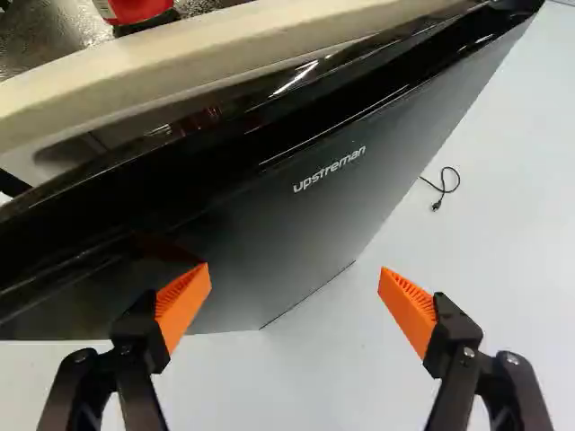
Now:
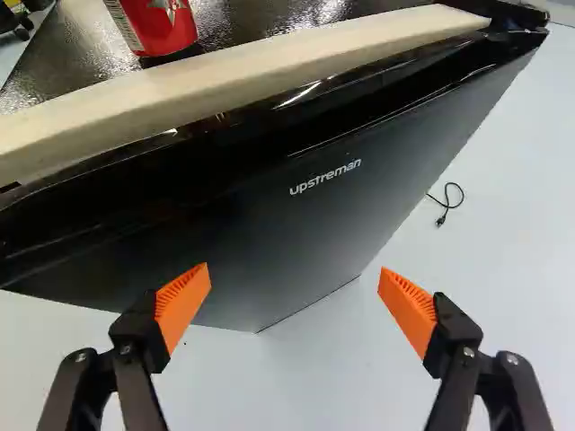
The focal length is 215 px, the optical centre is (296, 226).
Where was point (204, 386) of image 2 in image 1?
[207, 382]
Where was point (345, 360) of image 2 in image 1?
[346, 349]
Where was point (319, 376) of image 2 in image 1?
[321, 366]
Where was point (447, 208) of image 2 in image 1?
[443, 193]
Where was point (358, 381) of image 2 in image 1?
[360, 368]
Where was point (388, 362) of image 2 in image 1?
[388, 348]
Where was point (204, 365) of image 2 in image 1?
[206, 361]
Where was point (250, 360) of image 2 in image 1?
[251, 354]
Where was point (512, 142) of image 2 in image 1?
[504, 123]
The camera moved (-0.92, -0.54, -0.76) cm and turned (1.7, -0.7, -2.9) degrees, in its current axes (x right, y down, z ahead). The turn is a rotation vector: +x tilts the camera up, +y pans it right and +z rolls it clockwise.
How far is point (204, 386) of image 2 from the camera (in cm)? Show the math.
In image 1: (207, 382)
Lens distortion: small
Without the rotation = (207, 382) rotated by (-1.7, 0.7, 2.9) degrees = (200, 386)
Disparity in x = 200 − 204 = -4 px, too small to triangulate
Depth by eye ≈ 67.4 cm
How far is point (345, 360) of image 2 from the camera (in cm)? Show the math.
In image 1: (346, 349)
Lens distortion: small
Without the rotation = (346, 349) rotated by (-1.7, 0.7, 2.9) degrees = (343, 360)
Disparity in x = 343 − 345 = -2 px, too small to triangulate
Depth by eye ≈ 74.3 cm
